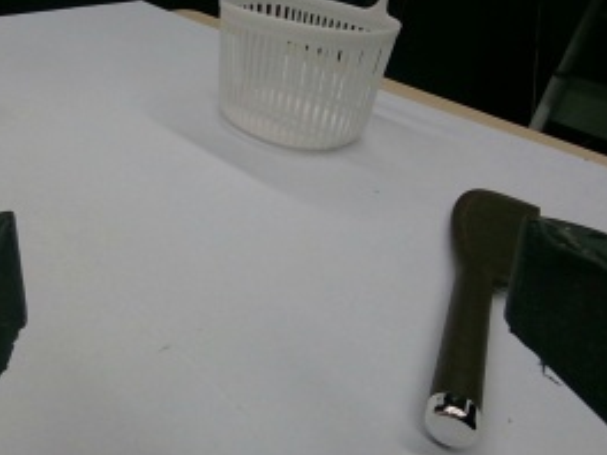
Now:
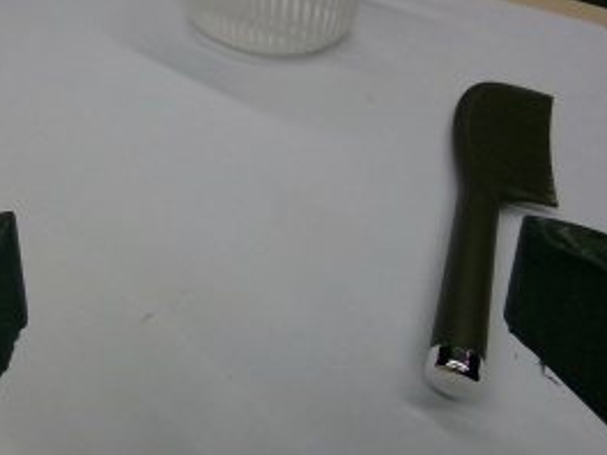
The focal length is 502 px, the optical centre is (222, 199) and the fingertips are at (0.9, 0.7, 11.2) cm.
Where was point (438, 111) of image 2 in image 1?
[437, 209]
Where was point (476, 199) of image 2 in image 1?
[471, 279]
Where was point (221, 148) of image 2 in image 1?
[241, 215]
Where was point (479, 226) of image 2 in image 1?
[474, 300]
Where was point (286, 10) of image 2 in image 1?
[307, 114]
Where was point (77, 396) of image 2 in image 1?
[90, 410]
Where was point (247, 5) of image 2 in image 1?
[273, 106]
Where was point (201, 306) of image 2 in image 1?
[215, 343]
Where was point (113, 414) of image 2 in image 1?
[125, 431]
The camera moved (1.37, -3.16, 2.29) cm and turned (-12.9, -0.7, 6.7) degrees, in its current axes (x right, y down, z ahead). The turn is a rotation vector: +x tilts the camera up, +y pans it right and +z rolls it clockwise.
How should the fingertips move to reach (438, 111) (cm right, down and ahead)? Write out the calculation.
Match in image 1: (437, 209)
Lens distortion: small
With the camera's turn undone = (437, 209) rotated by (12.9, 0.7, -6.7) degrees = (443, 68)
Disparity in y = 68 - 111 = -43 px
Pixels from centre = 68 - 199 = -131 px
Depth = (focal length * move down - pixels from centre * move ahead) / disparity = (502 * (-3.16) - (-131) * 2.29) / (-43) = (-1586.32 - (-299.99)) / (-43) = -1286.33 / (-43) = 29.9 cm
Right of the camera = (x - centre x) * depth / focal length = (438 - 222) * 29.9 / 502 = 12.9 cm
Down from the camera = (y - centre y) * depth / focal length = (111 - 199) * 29.9 / 502 = -5.2 cm
Offset = (right, down, depth) - fingertips = (12.9, -5.2, 29.9) - (0.9, 0.7, 11.2) = (12.0, -5.9, 18.7) cm
Would closing now pinch that exact spot? no
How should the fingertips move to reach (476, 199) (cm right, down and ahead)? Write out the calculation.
Match in image 1: (471, 279)
Lens distortion: small
With the camera's turn undone = (471, 279) rotated by (12.9, 0.7, -6.7) degrees = (479, 136)
Disparity in y = 136 - 199 = -63 px
Pixels from centre = 136 - 199 = -63 px
Depth = (focal length * move down - pixels from centre * move ahead) / disparity = (502 * (-3.16) - (-63) * 2.29) / (-63) = (-1586.32 - (-144.27)) / (-63) = -1442.05 / (-63) = 22.9 cm
Right of the camera = (x - centre x) * depth / focal length = (476 - 222) * 22.9 / 502 = 11.6 cm
Down from the camera = (y - centre y) * depth / focal length = (199 - 199) * 22.9 / 502 = 0.0 cm
Offset = (right, down, depth) - fingertips = (11.6, 0.0, 22.9) - (0.9, 0.7, 11.2) = (10.7, -0.7, 11.7) cm
Would closing now pinch that exact spot? no
